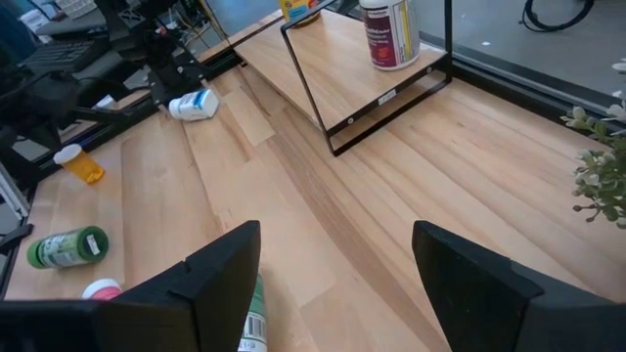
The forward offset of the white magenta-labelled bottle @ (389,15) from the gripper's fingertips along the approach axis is 32 cm.
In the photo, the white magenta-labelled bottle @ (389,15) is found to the right of the gripper.
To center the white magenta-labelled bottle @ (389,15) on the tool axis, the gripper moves 8 cm right and 10 cm up.
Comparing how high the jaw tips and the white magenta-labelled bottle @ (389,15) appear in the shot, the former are lower.
